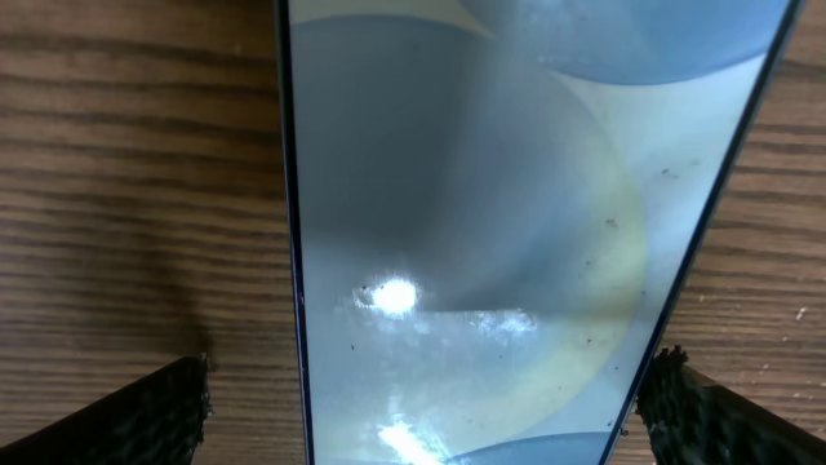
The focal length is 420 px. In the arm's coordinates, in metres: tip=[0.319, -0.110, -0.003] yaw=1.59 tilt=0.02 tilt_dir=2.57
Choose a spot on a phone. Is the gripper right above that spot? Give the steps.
Phone: at (514, 131)
Spot straight below the gripper: (409, 368)
Offset right in the image ≈ 0.018 m
Offset up in the image ≈ 0.057 m
Image right, in the arm's axes = (cos(yaw), sin(yaw)) = (cos(1.59), sin(1.59)) = (-0.019, 1.000)
Image up, in the arm's axes = (-sin(yaw), cos(yaw)) = (-1.000, -0.019)
Move = offset right × image right + offset up × image up = 0.018 × (-0.019, 1.000) + 0.057 × (-1.000, -0.019) = (-0.057, 0.017) m
Target = tip + move = (0.319, -0.110) + (-0.057, 0.017) = (0.262, -0.093) m
Length of the move = √((-0.057)² + 0.017²) = 0.059 m
Lined up (within 0.02 m)? 0.059 ≥ 0.02, so no
